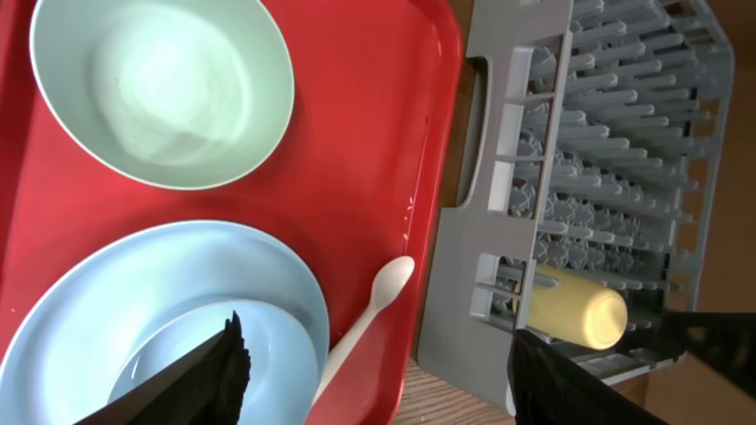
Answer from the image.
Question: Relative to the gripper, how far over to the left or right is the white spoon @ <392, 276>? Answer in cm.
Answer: 1.3 cm right.

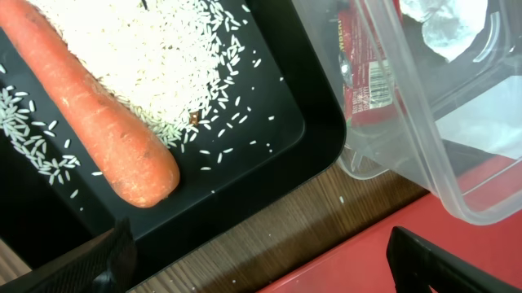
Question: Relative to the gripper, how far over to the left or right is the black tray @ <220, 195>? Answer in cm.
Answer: 2.8 cm left.

